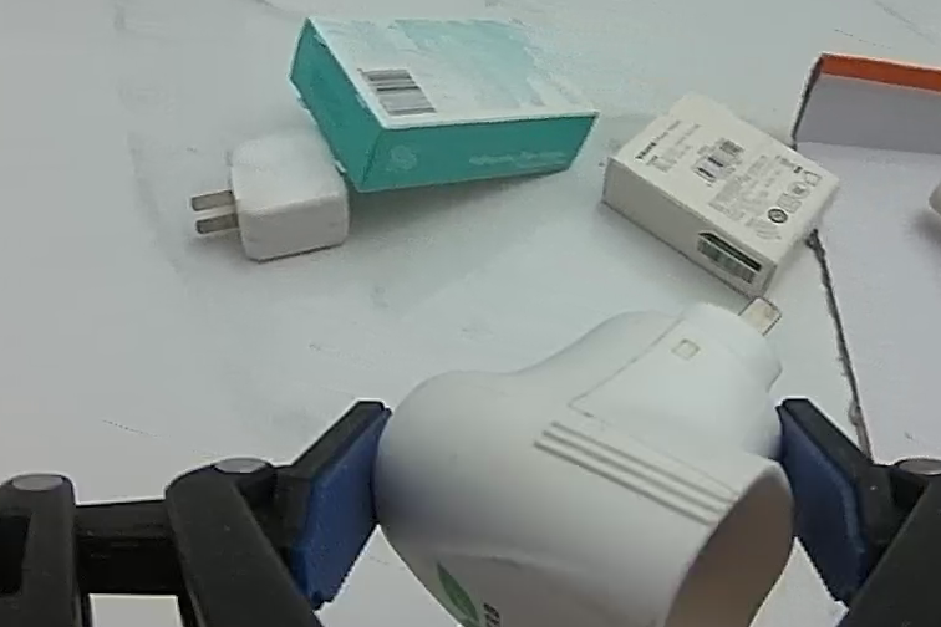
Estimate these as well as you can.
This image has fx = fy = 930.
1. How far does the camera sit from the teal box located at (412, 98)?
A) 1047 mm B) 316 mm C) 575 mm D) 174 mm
B
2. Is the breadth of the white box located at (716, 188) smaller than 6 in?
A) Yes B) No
A
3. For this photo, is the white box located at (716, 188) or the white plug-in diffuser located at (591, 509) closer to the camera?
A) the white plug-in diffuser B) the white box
A
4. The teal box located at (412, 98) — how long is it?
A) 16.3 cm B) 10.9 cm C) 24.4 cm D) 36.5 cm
B
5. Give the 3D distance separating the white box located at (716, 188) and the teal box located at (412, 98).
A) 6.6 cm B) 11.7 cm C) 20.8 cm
B
